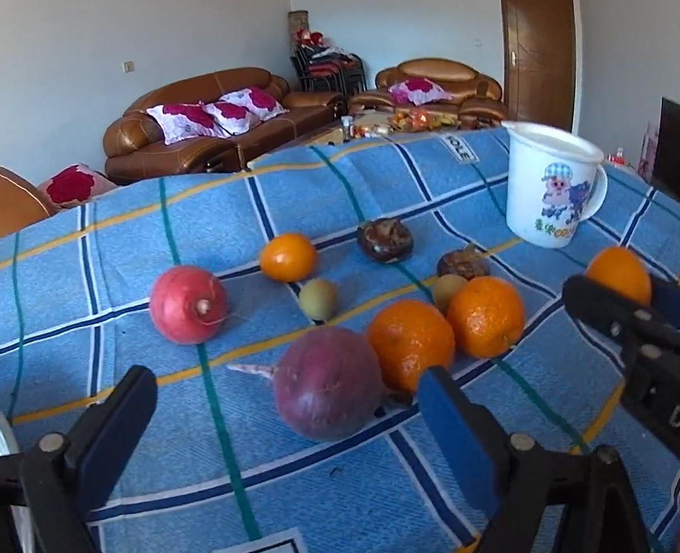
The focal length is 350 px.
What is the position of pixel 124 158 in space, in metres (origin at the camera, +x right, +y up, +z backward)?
(-1.395, 0.794, -1.870)

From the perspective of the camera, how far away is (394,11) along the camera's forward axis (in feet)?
10.11

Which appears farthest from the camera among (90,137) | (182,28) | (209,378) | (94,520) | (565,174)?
(182,28)

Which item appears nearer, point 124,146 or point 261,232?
point 261,232

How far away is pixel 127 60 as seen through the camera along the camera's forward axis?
188.7 centimetres

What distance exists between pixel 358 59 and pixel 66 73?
310.2cm

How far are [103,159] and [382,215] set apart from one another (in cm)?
253.6

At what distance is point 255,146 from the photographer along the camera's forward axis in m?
2.12

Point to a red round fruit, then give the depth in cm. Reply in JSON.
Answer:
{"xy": [188, 305], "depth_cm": 18.3}

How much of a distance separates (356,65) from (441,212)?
154.59 inches

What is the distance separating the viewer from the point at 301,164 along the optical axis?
30.2 centimetres

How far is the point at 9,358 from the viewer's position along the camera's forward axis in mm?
174

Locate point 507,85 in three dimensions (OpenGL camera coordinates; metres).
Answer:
(2.015, 2.133, -3.209)

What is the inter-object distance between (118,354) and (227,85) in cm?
304.8

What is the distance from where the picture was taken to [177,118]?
6.288ft

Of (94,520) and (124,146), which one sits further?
(124,146)

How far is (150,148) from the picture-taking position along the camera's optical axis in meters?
1.86

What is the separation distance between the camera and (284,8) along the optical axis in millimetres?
3307

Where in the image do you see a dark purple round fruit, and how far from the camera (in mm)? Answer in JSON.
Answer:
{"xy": [330, 383], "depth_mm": 131}
